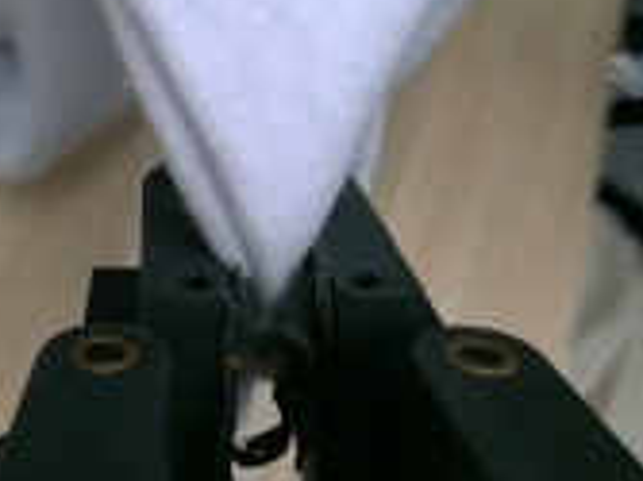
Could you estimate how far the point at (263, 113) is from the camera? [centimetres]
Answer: 9.4cm
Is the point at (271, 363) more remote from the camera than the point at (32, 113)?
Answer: No
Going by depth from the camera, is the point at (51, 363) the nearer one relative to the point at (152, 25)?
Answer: Yes
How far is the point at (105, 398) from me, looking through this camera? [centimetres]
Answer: 6.5cm
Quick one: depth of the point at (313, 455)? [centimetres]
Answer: 8.3cm
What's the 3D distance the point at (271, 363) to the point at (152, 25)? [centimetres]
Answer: 4.0cm
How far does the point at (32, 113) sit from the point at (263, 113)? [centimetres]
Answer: 7.4cm
